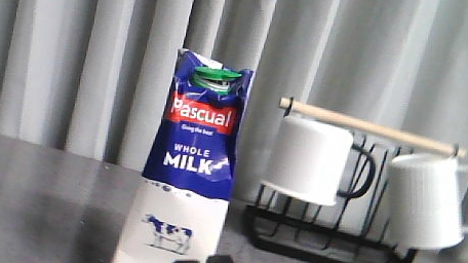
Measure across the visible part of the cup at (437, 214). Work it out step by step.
True span ~ 11.0 cm
Endpoints: (436, 155), (438, 247)
Span in the image = sqrt((438 - 436)**2 + (247 - 155)**2) = 92 px
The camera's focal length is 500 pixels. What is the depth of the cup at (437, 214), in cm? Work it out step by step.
Distance from the camera = focal length * true span / span in the image = 500 * 11.0 / 92 = 59.8 cm
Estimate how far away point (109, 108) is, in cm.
76.1
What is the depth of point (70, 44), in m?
0.758
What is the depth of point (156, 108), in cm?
76.1
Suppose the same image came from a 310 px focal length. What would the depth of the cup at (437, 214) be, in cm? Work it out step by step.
Distance from the camera = focal length * true span / span in the image = 310 * 11.0 / 92 = 37.1 cm
